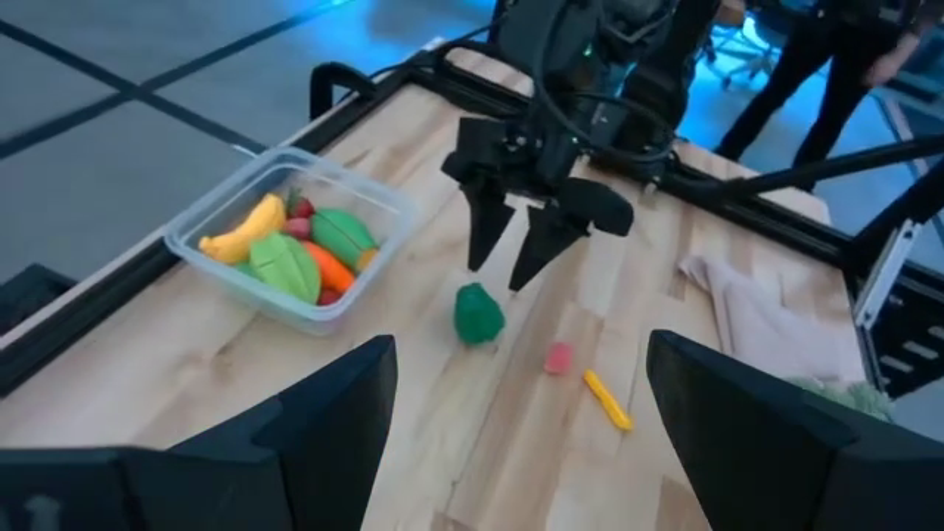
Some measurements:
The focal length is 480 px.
What about the fruit at 283,264, within 20 inches of the jaw tips? Reply YES or NO. -> YES
